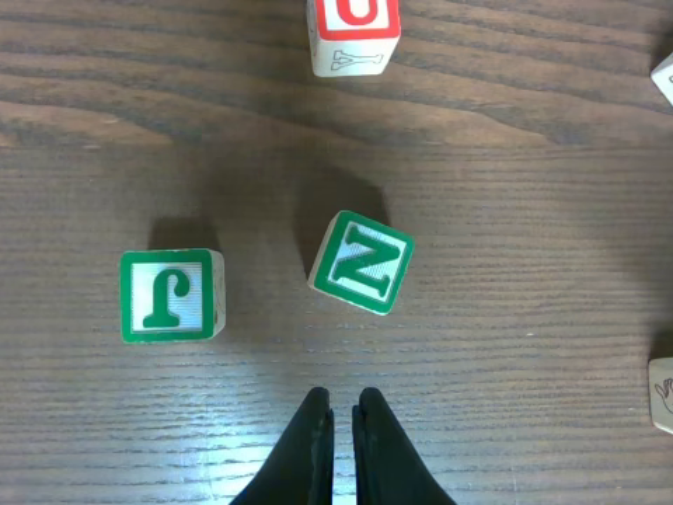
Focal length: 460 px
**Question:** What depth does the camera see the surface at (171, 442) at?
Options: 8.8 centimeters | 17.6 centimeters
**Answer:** 17.6 centimeters

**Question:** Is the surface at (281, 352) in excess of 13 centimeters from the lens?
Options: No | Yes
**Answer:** Yes

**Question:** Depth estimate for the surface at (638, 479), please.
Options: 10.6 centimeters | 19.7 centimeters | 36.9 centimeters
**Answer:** 19.7 centimeters

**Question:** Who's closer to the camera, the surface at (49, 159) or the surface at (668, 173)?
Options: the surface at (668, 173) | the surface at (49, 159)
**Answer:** the surface at (49, 159)

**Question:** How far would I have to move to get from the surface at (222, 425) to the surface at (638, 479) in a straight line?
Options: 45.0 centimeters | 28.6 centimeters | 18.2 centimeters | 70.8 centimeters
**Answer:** 18.2 centimeters

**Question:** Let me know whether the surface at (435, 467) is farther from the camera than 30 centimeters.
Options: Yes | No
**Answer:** No

